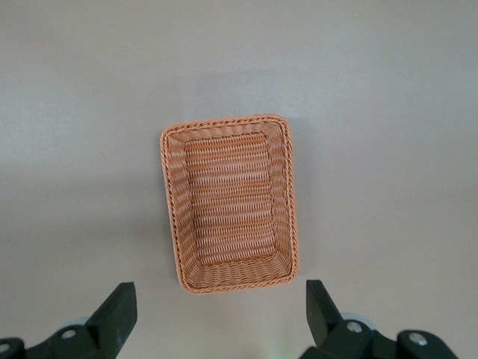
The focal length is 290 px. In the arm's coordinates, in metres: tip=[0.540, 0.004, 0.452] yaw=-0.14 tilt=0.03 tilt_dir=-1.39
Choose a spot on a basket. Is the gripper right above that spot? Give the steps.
Basket: at (228, 166)
Where the gripper would land: (231, 178)
Gap right in the image ≈ -0.006 m
Gap up in the image ≈ 0.024 m
Image right, in the arm's axes = (cos(yaw), sin(yaw)) = (cos(-0.14), sin(-0.14)) = (0.990, -0.140)
Image up, in the arm's axes = (-sin(yaw), cos(yaw)) = (0.140, 0.990)
Move = gap right × image right + gap up × image up = -0.006 × (0.990, -0.140) + 0.024 × (0.140, 0.990) = (-0.003, 0.025) m
New position = tip + move = (0.540, 0.004) + (-0.003, 0.025) = (0.537, 0.029) m
Distance to move = √((-0.003)² + 0.025²) = 0.025 m
Lined up (within 0.02 m)? 0.025 ≥ 0.02, so no
